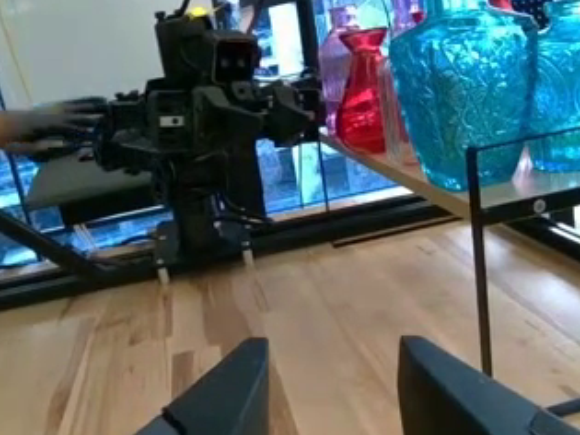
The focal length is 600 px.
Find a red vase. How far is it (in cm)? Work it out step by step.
Position in the image: (361, 118)
Endpoints: (359, 150), (361, 30)
Size in the image = sqrt((361 - 359)^2 + (150 - 30)^2) = 120 px
Physical size: about 10.1 cm
Depth = focal length * physical size / size in the image = 600 * 10.1 / 120 = 50.5 cm
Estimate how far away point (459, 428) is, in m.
0.08
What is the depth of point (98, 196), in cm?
107.5
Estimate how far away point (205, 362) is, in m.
0.53
